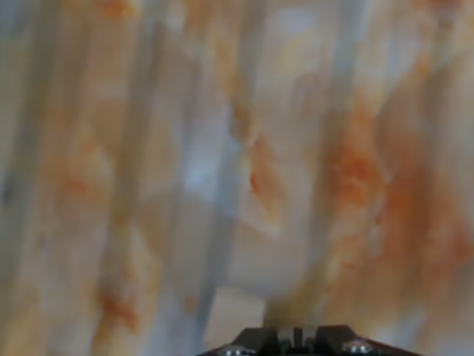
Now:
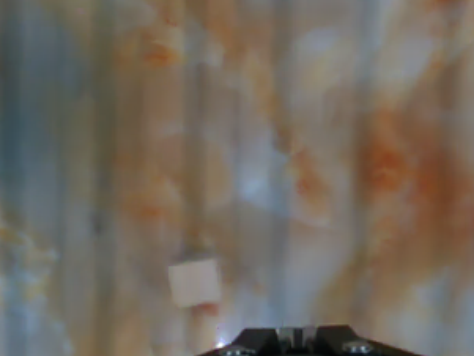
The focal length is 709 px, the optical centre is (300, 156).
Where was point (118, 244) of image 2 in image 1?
[26, 218]
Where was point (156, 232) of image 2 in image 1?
[74, 210]
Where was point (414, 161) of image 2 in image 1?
[389, 174]
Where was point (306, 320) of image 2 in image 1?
hidden
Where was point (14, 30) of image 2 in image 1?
out of view
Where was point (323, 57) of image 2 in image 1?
[300, 41]
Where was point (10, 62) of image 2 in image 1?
out of view
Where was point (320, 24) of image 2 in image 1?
[301, 4]
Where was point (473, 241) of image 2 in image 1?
[447, 281]
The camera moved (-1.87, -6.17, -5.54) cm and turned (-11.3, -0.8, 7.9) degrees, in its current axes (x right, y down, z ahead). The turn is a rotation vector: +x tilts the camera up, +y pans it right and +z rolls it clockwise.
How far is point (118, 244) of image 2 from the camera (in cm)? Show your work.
In image 1: (26, 218)
Lens distortion: small
Without the rotation = (26, 218) rotated by (11.3, 0.8, -7.9) degrees = (39, 114)
Parallax in y = 114 - 244 = -130 px
Pixels from centre = 114 - 156 = -42 px
Depth = (focal length * move down - pixels from centre * move ahead) / parallax = (709 * (-6.17) - (-42) * (-5.54)) / (-130) = (-4374.53 - 232.68) / (-130) = -4607.21 / (-130) = 35.4 cm
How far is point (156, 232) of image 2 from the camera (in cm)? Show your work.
In image 1: (74, 210)
Lens distortion: small
Without the rotation = (74, 210) rotated by (11.3, 0.8, -7.9) degrees = (85, 100)
Parallax in y = 100 - 232 = -132 px
Pixels from centre = 100 - 156 = -56 px
Depth = (focal length * move down - pixels from centre * move ahead) / parallax = (709 * (-6.17) - (-56) * (-5.54)) / (-132) = (-4374.53 - 310.24) / (-132) = -4684.77 / (-132) = 35.5 cm
